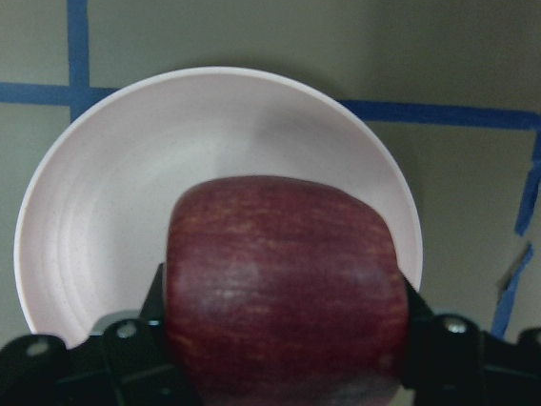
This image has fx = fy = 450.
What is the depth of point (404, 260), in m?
0.224
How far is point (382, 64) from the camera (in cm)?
22.1
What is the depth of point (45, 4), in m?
0.210
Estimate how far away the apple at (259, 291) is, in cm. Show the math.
Physical size ~ 6.5 cm
Edges: (165, 291), (405, 291)
Size in pixels = 405 - 165 = 240 px
Depth = focal length * physical size / size in pixels = 450 * 6.5 / 240 = 12.2 cm
